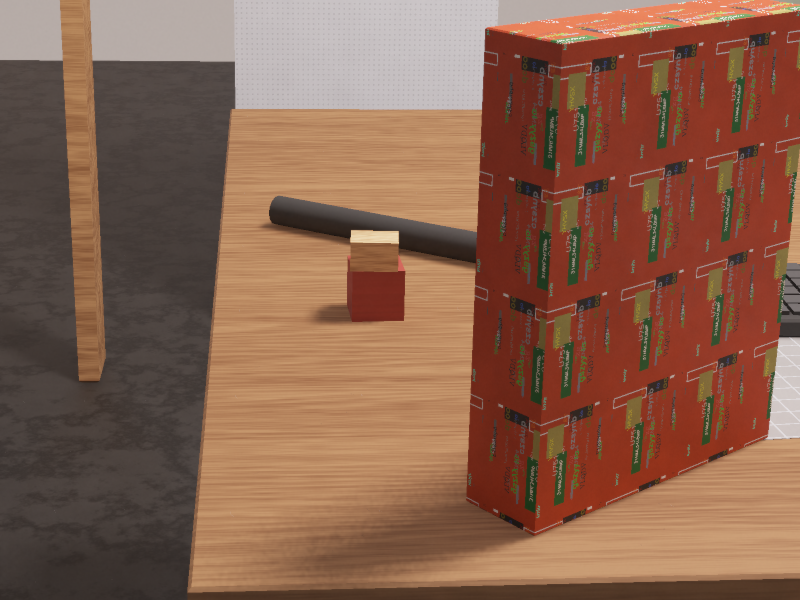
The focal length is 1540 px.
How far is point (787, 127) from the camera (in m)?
0.855
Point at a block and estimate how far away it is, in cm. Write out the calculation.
Location: (376, 295)
Edge pixels: (347, 289), (404, 289)
Size in the image = 404 - 347 = 57 px
Real size ~ 4.1 cm
Depth = focal length * real size / size in the image = 1540 * 4.1 / 57 = 110.8 cm
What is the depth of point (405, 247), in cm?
125.7
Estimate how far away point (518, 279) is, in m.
0.773
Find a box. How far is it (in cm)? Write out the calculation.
Location: (628, 249)
Edge pixels: (625, 497), (645, 7)
Size in the image = sqrt((645 - 625)**2 + (497 - 7)**2) = 490 px
Real size ~ 26.4 cm
Depth = focal length * real size / size in the image = 1540 * 26.4 / 490 = 83.0 cm
